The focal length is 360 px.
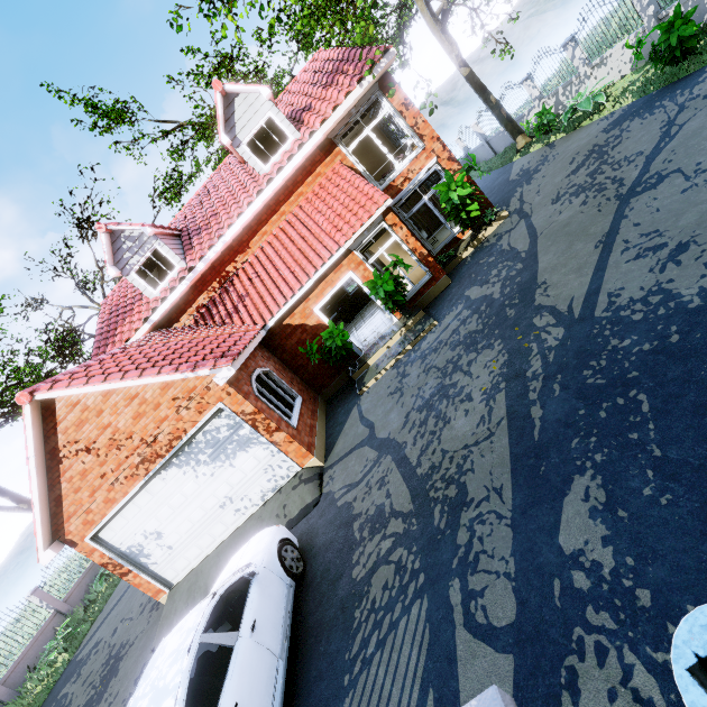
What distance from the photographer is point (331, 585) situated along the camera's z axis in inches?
215

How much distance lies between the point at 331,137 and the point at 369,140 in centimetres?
489

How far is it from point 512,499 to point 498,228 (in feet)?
34.1

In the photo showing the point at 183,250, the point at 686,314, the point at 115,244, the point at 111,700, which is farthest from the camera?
the point at 183,250

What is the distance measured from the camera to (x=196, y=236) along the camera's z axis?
13613mm

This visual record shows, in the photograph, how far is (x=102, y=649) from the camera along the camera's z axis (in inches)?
447

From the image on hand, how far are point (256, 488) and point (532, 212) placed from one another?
1104 centimetres

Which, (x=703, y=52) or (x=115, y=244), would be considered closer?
(x=703, y=52)

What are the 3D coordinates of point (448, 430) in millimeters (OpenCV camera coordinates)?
(1604, 1302, 6082)

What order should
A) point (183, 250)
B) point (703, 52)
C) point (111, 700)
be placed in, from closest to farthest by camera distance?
1. point (111, 700)
2. point (703, 52)
3. point (183, 250)

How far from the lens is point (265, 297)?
1192 centimetres

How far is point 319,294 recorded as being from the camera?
11539 millimetres

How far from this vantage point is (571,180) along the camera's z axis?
33.7 ft

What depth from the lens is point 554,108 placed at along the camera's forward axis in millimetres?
17509

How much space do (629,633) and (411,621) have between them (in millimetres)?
2177

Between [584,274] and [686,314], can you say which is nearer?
[686,314]

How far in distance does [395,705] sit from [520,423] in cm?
344

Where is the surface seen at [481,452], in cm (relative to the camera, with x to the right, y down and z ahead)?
(183, 141, 510)

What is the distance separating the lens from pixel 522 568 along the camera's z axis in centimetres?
354

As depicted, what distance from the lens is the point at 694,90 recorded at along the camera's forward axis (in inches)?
335

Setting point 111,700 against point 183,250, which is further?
point 183,250

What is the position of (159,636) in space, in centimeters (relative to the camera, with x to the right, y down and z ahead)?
(-464, 678, 859)

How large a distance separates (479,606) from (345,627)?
2038 mm
